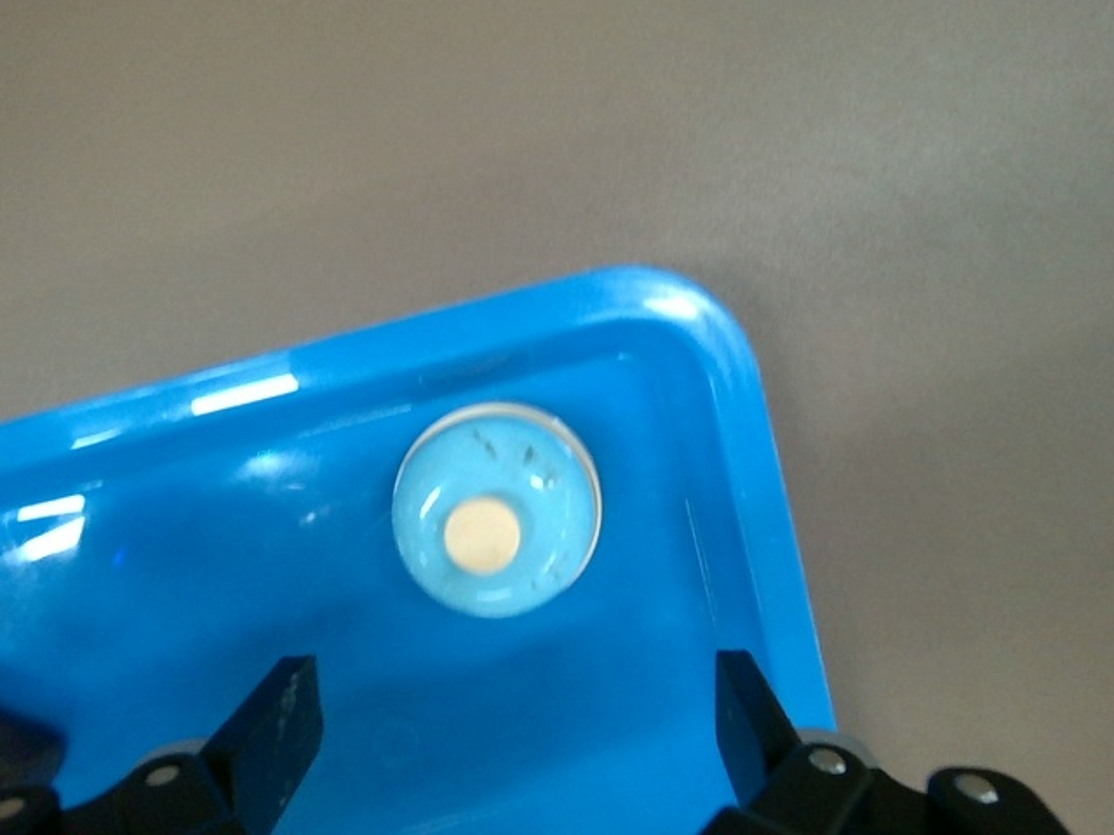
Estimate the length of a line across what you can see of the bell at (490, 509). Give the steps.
True span: about 5.9 cm
Opposite edges: (392, 509), (601, 509)
Span in pixels = 601 - 392 = 209 px
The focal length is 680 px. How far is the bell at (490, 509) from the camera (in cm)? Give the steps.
Depth = focal length * true span / span in pixels = 680 * 5.9 / 209 = 19.2 cm
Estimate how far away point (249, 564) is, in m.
0.223
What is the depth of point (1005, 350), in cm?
21.0
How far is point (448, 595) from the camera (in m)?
0.189
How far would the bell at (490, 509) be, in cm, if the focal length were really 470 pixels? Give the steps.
Depth = focal length * true span / span in pixels = 470 * 5.9 / 209 = 13.3 cm
